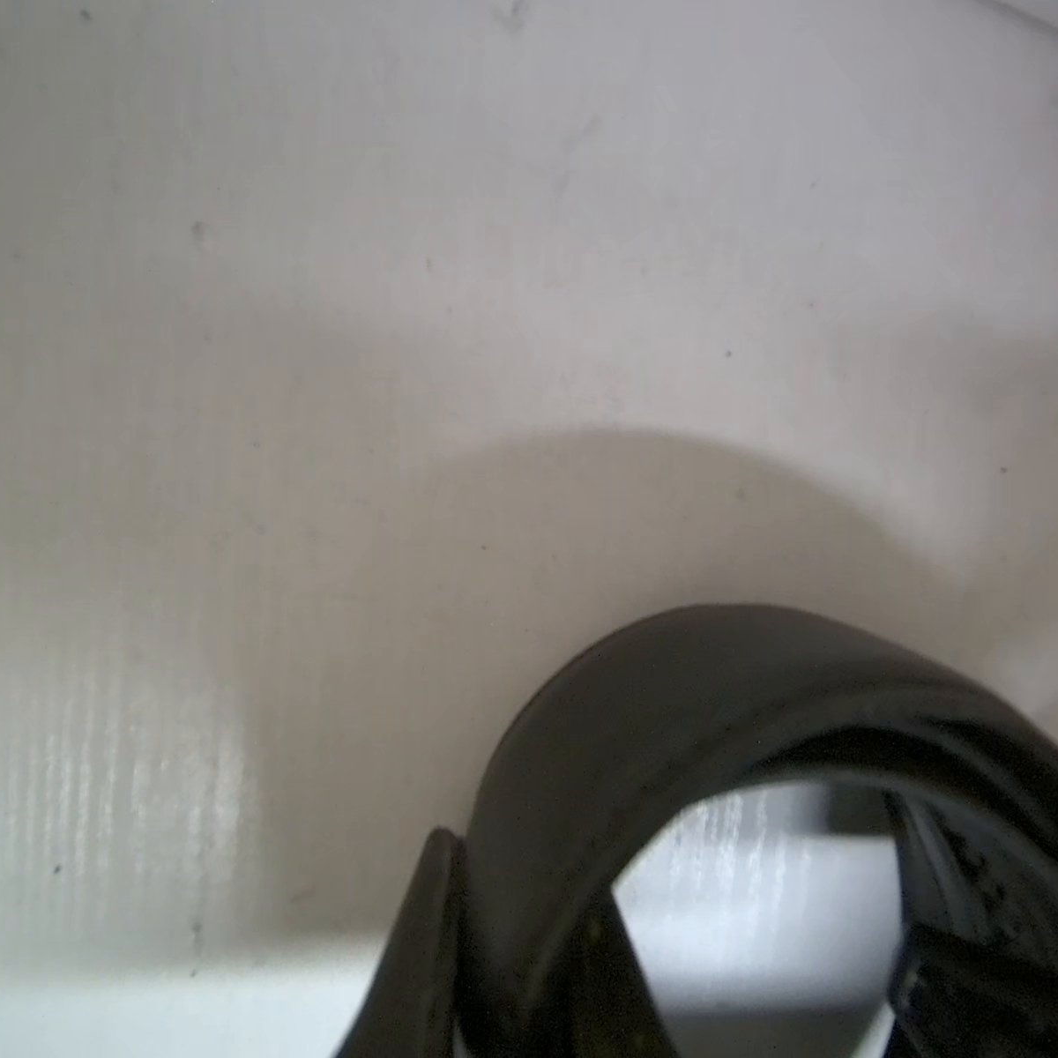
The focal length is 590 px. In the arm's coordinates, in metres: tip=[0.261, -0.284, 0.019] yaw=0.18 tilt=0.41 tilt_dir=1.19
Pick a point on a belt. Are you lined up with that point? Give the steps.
Belt: at (986, 997)
Spot straight below the gripper: (502, 833)
Offset right in the image ≈ 0.085 m
Offset up in the image ≈ -0.030 m
Image right, in the arm's axes = (cos(yaw), sin(yaw)) = (cos(0.18), sin(0.18)) = (0.984, 0.179)
Image up, in the arm's axes = (-sin(yaw), cos(yaw)) = (-0.179, 0.984)
Move = offset right × image right + offset up × image up = 0.085 × (0.984, 0.179) + (-0.030) × (-0.179, 0.984) = (0.089, -0.014) m
Target = tip + move = (0.261, -0.284) + (0.089, -0.014) = (0.350, -0.298) m
Length of the move = √(0.089² + (-0.014)²) = 0.090 m
Lined up (within 0.02 m)? 0.090 ≥ 0.02, so no
